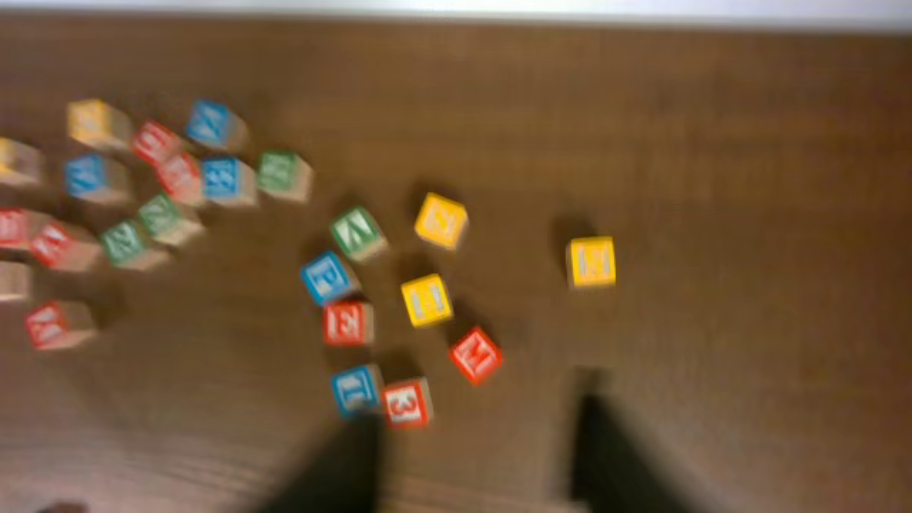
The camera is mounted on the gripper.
> For the yellow-faced cube at column 590, row 251 to end up at the yellow cube at column 429, row 307, does it shift right or left?
left
> if the fingers only open to 0.05 m, is the yellow-faced cube at column 590, row 251 narrow enough for them?
yes
> Using the red-faced cube at column 476, row 356 as the anchor, which vertical direction in the image is the yellow-faced cube at column 590, row 251? Answer up or down.
up
> What should the robot do to move the yellow cube at column 429, row 307 to where the red-faced cube at column 476, row 356 is? Give the distances along the camera's left/right, up/down and forward/back.
0.034 m right, then 0.035 m down, then 0.008 m back
> Based on the image, is the yellow cube at column 429, row 307 less than 0.06 m across?
yes
> is the red-faced cube at column 476, row 356 more than 0.02 m across
yes
